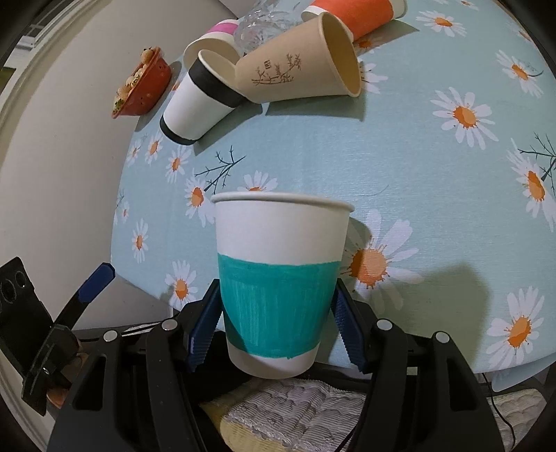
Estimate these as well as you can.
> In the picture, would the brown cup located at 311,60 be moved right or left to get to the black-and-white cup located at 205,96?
left
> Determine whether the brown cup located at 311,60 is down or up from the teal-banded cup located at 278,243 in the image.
up
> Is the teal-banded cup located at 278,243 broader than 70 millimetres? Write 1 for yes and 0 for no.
0
